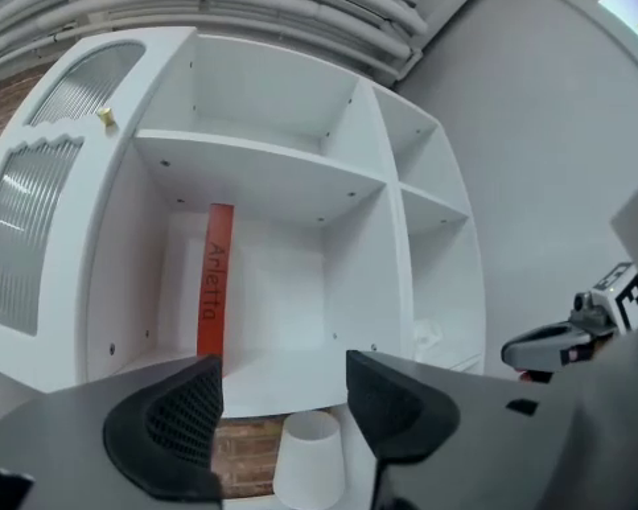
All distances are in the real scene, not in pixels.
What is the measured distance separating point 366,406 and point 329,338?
405 mm

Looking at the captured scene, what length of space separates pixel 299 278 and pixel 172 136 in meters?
0.379

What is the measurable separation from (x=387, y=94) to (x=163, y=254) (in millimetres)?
659

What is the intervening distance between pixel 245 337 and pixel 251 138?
0.531 m

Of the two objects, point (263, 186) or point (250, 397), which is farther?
point (263, 186)

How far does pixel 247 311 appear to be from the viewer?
0.407m

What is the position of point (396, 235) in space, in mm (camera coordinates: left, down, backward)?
(-122, -30, -308)

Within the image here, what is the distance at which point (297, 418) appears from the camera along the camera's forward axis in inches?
13.49

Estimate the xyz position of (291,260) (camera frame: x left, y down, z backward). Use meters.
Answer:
(0.067, 0.014, -0.478)

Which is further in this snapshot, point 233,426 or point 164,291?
point 233,426

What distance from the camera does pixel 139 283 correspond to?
9.52 inches

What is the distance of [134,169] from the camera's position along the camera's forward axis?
19.1 centimetres

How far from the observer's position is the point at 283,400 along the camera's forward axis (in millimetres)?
187

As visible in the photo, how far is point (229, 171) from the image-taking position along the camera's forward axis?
27.8cm

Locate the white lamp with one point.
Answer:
[311,459]

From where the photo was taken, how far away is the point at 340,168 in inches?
11.49

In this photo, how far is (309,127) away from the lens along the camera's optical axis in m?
0.547
